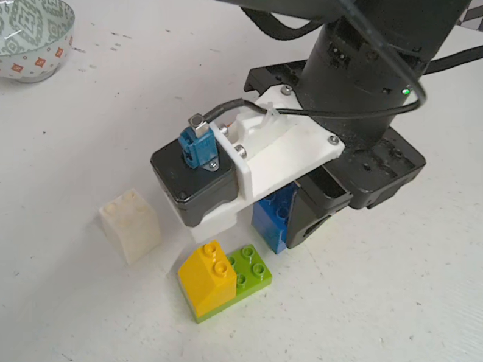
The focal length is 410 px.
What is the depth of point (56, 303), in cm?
28.8
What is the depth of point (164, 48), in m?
0.502
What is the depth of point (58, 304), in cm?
28.9
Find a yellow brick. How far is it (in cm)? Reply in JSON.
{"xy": [206, 272], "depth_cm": 27.3}
